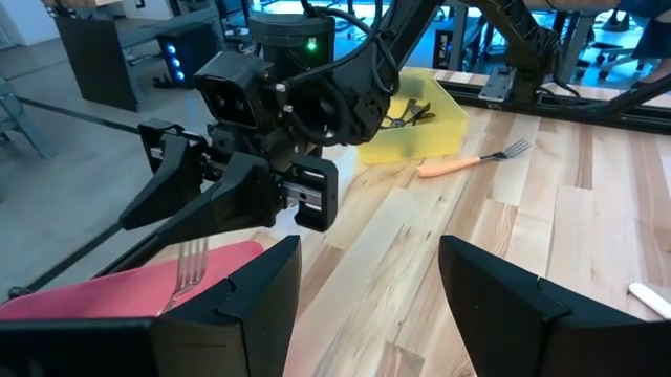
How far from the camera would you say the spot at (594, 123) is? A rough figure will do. The camera sees the spot at (594, 123) at a depth of 2ft.
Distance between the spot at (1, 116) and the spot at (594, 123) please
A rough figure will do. Between the spot at (1, 116) and the spot at (594, 123), the distance is 11ft.
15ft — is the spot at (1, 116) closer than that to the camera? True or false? true
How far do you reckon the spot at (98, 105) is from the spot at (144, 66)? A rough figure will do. The spot at (98, 105) and the spot at (144, 66) are 2ft apart.
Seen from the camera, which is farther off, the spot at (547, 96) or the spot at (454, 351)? Between the spot at (547, 96) and the spot at (454, 351), the object deeper in the scene is the spot at (547, 96).
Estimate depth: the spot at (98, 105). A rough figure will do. In this image, the depth of the spot at (98, 105) is roughly 10ft.
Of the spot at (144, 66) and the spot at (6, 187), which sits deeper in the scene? Between the spot at (6, 187) and the spot at (144, 66), the one that lies farther from the camera is the spot at (144, 66).
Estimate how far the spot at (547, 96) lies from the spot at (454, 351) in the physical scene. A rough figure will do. Taking depth into account, the spot at (454, 351) and the spot at (547, 96) are 2ft apart.
